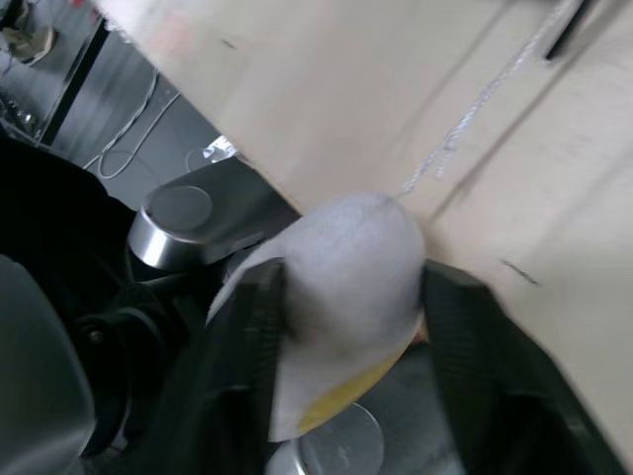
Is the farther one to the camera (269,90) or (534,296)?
(269,90)

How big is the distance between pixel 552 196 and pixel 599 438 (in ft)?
0.214

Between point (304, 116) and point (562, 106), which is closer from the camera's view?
point (562, 106)

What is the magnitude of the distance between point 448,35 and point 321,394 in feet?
0.380

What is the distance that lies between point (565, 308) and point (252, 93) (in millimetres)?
143

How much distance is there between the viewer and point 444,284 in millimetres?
82

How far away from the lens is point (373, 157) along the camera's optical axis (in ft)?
0.440

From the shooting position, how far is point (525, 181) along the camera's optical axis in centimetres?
10.9

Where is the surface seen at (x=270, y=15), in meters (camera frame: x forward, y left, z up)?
(0.173, 0.021, 0.099)

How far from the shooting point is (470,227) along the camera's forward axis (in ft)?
0.368

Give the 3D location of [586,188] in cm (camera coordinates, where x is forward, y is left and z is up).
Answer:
(10.2, -7.1, 1.2)

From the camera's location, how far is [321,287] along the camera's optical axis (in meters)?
0.088

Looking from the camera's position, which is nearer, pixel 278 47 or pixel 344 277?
pixel 344 277

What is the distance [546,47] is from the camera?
0.356 feet

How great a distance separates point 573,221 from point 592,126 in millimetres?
26

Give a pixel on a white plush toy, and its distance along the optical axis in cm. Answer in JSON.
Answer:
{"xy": [341, 238], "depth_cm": 8.9}

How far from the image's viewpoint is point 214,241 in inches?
13.21

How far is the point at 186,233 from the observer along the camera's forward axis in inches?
12.88
